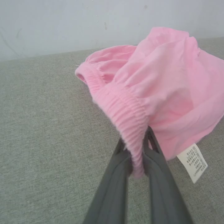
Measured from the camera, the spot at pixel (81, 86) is 24.8 cm away.
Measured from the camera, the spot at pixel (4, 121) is 21.0 cm away.
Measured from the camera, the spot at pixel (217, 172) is 14.2 cm away.
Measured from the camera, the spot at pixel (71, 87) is 24.7 cm away.
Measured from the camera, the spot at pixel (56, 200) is 14.3 cm away.
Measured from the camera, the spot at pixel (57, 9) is 42.5 cm away.
